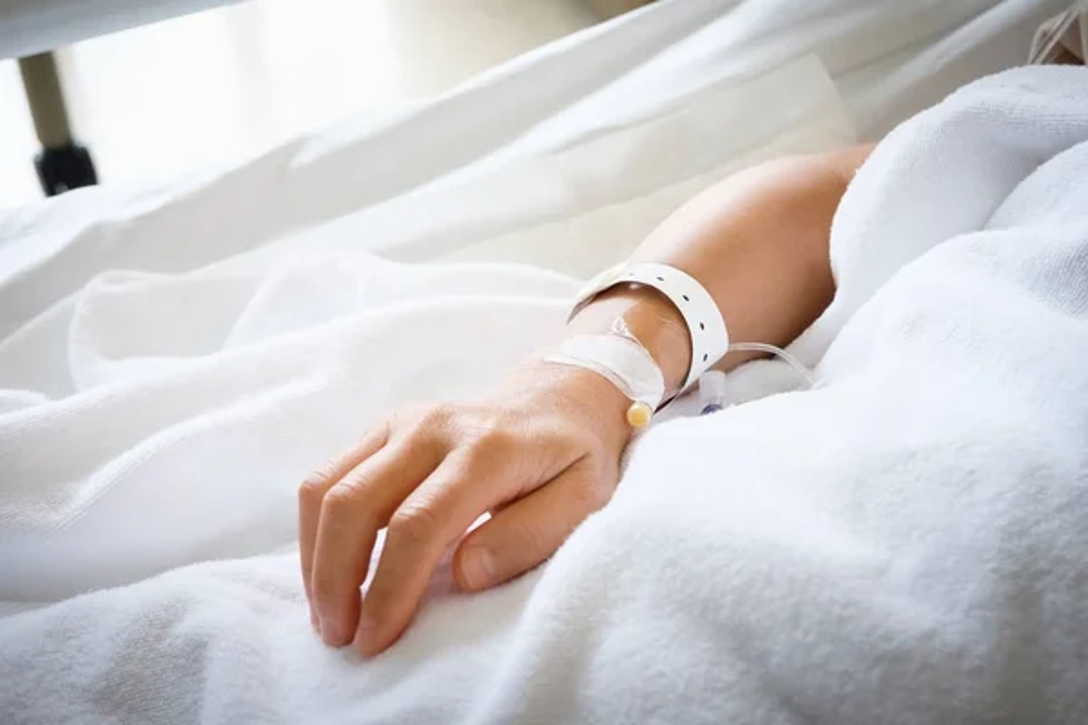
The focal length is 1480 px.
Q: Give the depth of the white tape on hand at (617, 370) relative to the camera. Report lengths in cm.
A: 70.1 centimetres
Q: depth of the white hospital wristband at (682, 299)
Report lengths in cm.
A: 74.2 centimetres
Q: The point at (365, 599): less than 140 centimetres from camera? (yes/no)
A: Yes
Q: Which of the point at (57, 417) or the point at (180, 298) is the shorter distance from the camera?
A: The point at (57, 417)
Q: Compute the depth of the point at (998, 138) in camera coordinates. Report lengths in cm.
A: 72.9 centimetres
